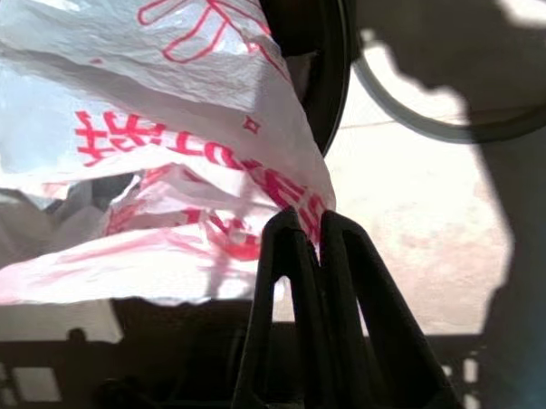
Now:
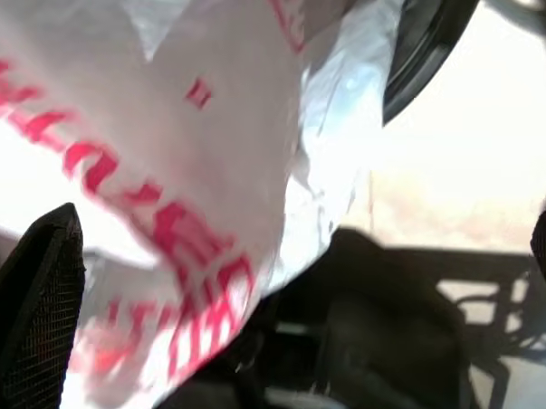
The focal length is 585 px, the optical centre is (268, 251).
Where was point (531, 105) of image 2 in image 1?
[447, 198]
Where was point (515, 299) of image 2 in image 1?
[468, 379]
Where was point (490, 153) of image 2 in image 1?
[421, 242]
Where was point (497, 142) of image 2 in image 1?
[425, 232]
